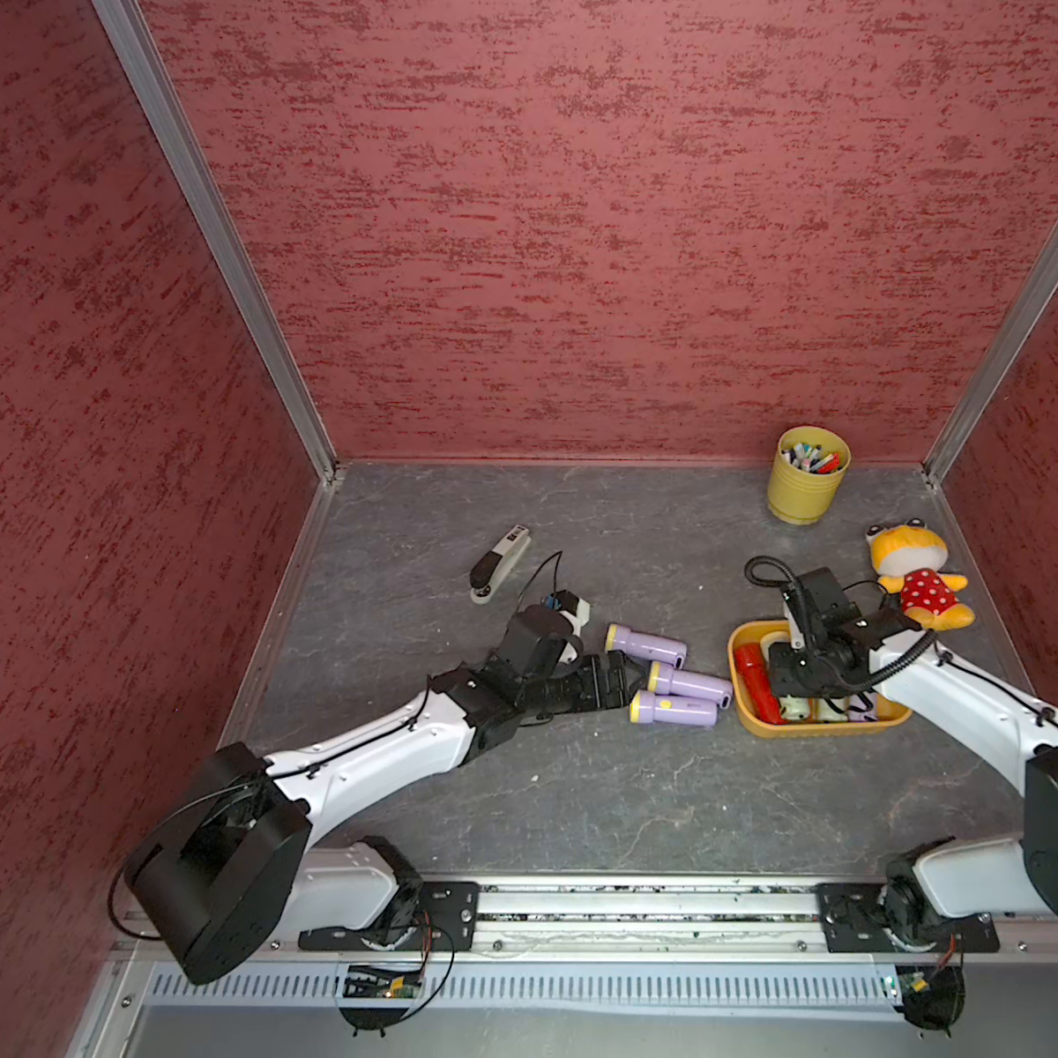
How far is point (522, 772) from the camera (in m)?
0.87
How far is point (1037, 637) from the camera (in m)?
0.99
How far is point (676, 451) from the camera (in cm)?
124.6
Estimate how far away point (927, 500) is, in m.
1.21
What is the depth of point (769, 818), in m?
0.83
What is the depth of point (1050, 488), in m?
0.96
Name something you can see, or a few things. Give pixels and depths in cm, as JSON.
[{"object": "grey white stapler", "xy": [512, 547], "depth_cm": 105.9}, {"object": "yellow-green pen cup", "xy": [808, 468], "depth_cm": 105.1}]
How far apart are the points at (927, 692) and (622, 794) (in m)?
0.44
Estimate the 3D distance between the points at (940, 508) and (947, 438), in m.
0.14
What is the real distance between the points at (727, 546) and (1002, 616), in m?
0.47
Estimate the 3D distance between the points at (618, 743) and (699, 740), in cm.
11.4
